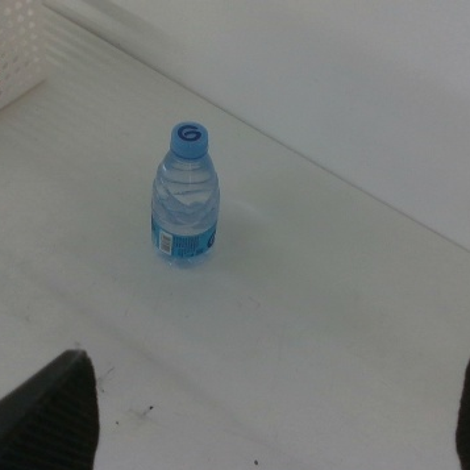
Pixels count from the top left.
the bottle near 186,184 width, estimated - 6 centimetres
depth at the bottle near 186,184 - 52 centimetres
